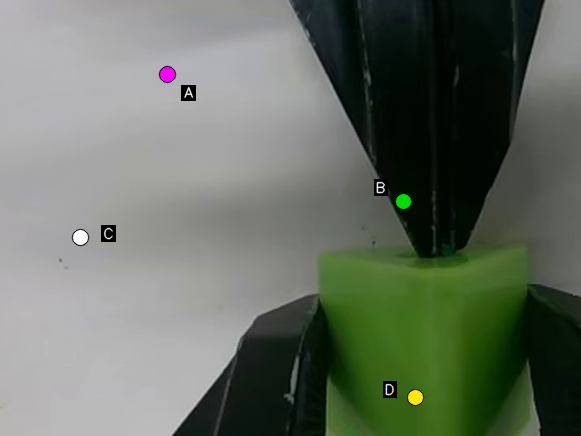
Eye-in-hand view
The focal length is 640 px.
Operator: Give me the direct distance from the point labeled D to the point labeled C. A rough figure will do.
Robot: approx. 6 cm
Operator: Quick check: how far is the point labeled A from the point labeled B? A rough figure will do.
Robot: approx. 5 cm
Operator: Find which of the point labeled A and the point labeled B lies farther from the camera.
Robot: the point labeled A
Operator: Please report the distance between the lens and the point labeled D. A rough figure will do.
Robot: approx. 8 cm
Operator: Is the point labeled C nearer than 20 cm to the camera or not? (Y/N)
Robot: Y
